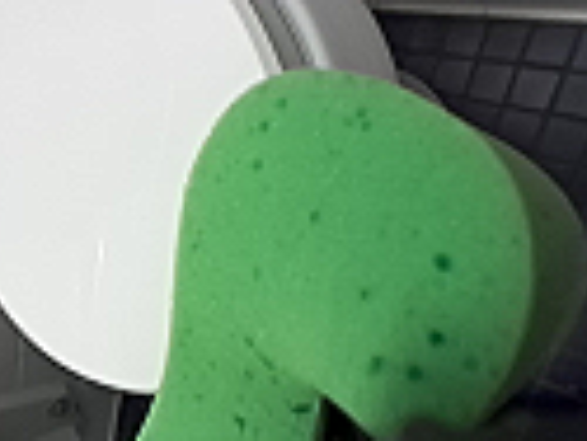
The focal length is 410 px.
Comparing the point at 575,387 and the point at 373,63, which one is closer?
the point at 373,63

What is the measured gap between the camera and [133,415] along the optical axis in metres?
1.10

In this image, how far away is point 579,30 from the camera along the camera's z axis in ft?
1.55

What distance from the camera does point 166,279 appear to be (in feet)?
0.78

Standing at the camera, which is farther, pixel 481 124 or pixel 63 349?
pixel 481 124

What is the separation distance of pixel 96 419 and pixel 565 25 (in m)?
1.31

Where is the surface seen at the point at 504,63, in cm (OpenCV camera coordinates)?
(26.8, -19.9, 52.1)

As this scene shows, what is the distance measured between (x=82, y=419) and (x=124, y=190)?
3.551 feet

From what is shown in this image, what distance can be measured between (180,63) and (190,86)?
14 mm

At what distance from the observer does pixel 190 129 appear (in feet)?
0.69

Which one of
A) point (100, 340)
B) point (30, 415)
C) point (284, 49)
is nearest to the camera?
point (284, 49)

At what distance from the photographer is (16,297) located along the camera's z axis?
0.36 m

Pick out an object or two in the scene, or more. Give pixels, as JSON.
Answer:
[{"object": "sponge", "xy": [363, 269]}]

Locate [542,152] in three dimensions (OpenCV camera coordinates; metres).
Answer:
(0.307, -0.084, 0.508)

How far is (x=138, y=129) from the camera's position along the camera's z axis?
0.24 metres

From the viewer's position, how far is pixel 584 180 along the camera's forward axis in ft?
1.59

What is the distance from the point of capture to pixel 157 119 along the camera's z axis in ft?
0.74

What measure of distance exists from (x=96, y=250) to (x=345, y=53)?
20.5 cm
